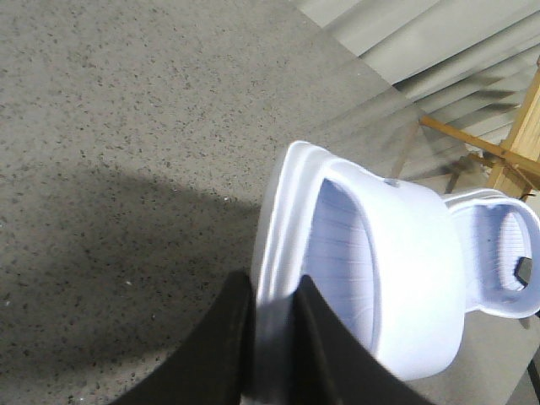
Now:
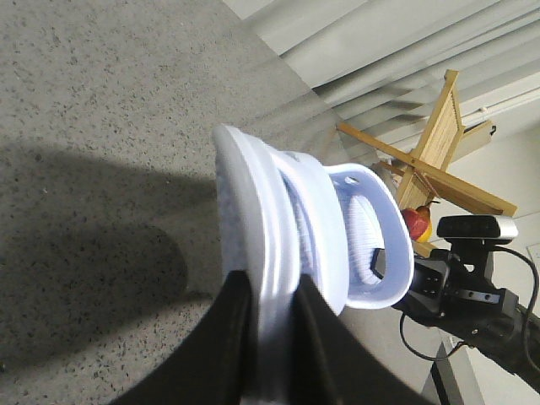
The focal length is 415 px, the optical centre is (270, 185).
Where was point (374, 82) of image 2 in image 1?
[458, 73]
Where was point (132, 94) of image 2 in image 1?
[231, 109]
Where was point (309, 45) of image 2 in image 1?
[388, 44]
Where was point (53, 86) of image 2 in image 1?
[175, 108]
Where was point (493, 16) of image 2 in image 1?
out of view
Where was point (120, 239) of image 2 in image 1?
[227, 227]
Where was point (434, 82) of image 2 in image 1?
[526, 68]
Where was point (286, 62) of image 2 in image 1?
[365, 62]
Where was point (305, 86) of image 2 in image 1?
[385, 83]
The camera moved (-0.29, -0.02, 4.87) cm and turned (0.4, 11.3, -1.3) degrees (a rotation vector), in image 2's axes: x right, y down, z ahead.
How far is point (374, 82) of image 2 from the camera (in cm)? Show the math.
Match in image 1: (458, 73)
Lens distortion: small
With the camera's turn undone = (458, 73) rotated by (-0.4, -11.3, 1.3) degrees = (368, 86)
Parallax in x = 368 − 374 = -6 px, too small to triangulate
Depth ≈ 94.3 cm
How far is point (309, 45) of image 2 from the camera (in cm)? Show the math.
Match in image 1: (388, 44)
Lens distortion: small
With the camera's turn undone = (388, 44) rotated by (-0.4, -11.3, 1.3) degrees = (306, 54)
Parallax in y = 54 − 45 = 9 px, too small to triangulate
Depth ≈ 75.1 cm
